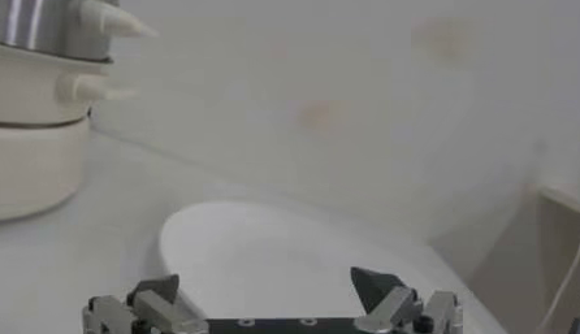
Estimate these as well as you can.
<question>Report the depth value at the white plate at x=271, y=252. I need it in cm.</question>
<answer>approx. 47.1 cm</answer>
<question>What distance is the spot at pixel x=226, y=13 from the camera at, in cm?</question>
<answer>approx. 67.4 cm</answer>
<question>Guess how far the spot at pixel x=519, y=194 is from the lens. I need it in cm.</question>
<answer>approx. 75.3 cm</answer>
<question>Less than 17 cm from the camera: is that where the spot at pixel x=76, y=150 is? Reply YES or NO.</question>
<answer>NO</answer>
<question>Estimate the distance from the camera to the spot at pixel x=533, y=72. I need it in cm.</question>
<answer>approx. 71.3 cm</answer>
